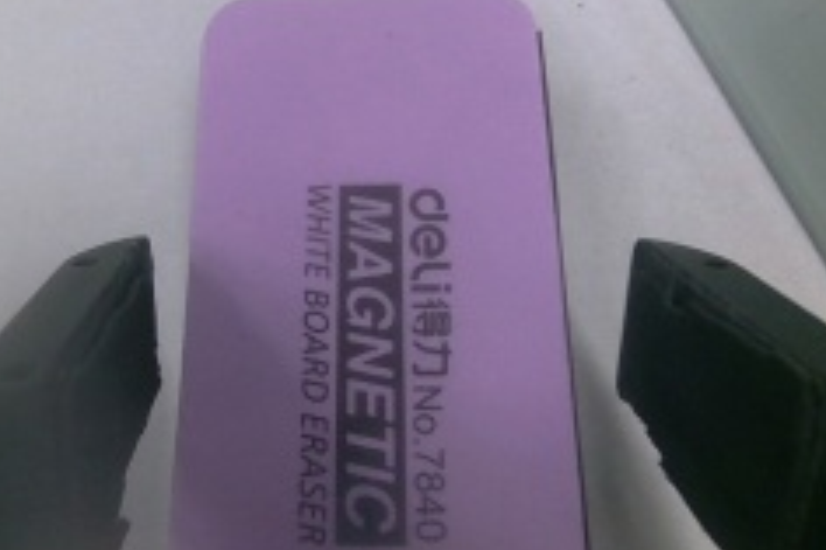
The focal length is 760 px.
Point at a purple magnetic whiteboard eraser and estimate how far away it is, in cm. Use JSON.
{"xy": [369, 173], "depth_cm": 10.6}
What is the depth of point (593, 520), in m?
0.115
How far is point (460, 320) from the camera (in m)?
0.098
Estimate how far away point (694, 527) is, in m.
0.114
